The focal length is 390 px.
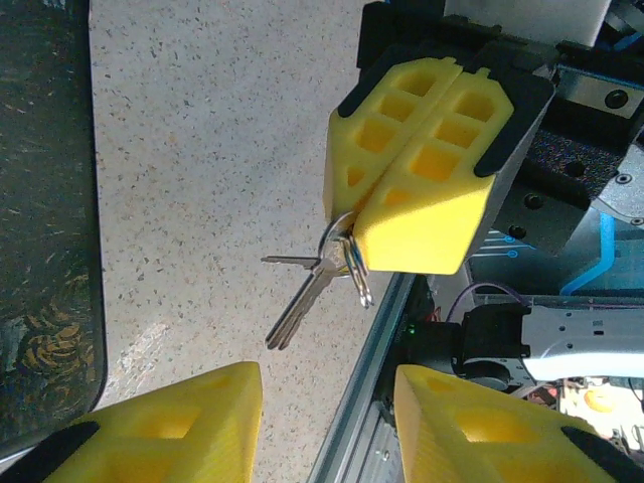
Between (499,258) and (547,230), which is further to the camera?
(499,258)

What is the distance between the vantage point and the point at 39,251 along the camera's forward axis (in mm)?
99

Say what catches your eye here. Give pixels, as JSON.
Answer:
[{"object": "thin silvery key", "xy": [302, 304]}]

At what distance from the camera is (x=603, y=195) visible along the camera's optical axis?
0.647 ft

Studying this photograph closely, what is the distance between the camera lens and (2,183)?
0.306 feet

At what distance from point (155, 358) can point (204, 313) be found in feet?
0.133

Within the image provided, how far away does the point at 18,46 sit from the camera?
9.8cm

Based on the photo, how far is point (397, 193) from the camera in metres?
0.100

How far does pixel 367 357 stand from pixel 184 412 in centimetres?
37.4

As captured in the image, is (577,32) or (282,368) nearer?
(577,32)

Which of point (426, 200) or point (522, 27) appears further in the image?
point (522, 27)

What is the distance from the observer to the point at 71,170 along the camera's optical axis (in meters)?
0.106

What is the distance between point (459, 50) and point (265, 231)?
200 millimetres

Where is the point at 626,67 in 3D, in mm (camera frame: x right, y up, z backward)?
(95, 54, -121)

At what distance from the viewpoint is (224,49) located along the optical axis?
0.891 ft

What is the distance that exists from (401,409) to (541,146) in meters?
0.103

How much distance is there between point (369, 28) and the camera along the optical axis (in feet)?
0.479

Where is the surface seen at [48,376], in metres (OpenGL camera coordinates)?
(-0.070, -0.035, -0.099)
